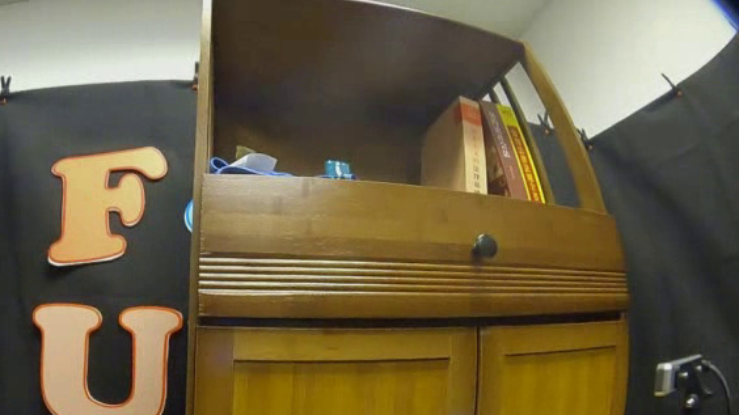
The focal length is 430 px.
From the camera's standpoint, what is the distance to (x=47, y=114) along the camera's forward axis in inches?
34.21

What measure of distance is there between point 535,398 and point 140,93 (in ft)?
3.818

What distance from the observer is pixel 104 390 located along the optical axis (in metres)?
0.634

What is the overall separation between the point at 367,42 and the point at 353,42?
28 mm

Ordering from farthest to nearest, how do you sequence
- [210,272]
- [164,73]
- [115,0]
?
[115,0] > [164,73] > [210,272]

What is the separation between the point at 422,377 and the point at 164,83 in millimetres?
1083

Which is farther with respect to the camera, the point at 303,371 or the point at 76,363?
the point at 76,363

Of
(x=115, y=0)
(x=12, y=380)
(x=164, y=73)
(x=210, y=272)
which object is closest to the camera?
(x=210, y=272)

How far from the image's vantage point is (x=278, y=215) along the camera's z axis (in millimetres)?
377

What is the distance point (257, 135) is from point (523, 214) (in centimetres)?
56.5

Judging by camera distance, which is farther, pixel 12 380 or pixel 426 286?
pixel 12 380

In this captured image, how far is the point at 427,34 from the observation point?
76.0cm

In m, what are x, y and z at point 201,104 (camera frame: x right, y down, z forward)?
(-0.174, -0.137, 0.429)

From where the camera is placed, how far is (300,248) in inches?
14.53

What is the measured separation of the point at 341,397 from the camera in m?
0.338

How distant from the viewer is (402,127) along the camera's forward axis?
962 mm

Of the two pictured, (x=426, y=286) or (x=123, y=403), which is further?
(x=123, y=403)

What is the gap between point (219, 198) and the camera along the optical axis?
36.5 cm

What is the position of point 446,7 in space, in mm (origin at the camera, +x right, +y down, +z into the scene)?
(640, -1452, 2426)

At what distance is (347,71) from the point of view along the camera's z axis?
82.6cm

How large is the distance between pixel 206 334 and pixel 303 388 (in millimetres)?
101

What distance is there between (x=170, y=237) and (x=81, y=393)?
43.4 cm

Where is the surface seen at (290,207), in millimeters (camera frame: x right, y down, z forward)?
(-73, 0, 384)
